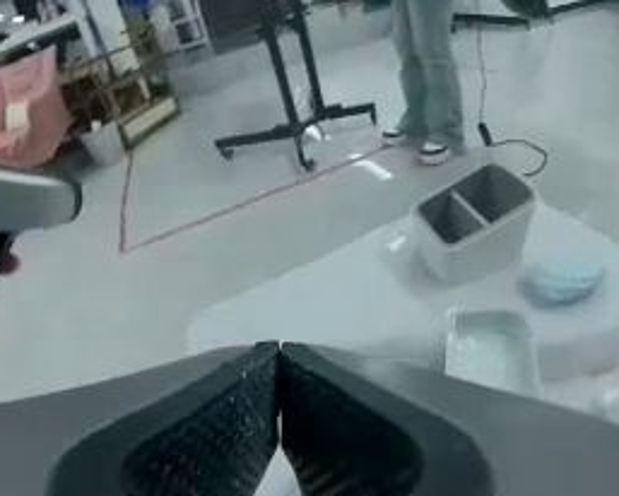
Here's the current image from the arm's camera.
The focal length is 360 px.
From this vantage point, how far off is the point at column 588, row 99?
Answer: approximately 154.8 centimeters
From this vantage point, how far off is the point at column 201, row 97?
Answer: approximately 304.7 centimeters
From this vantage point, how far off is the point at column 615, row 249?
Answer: approximately 38.5 centimeters
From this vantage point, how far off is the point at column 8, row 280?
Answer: approximately 138.1 centimeters
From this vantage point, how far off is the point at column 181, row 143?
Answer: approximately 221.1 centimeters
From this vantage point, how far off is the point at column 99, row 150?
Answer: approximately 213.1 centimeters
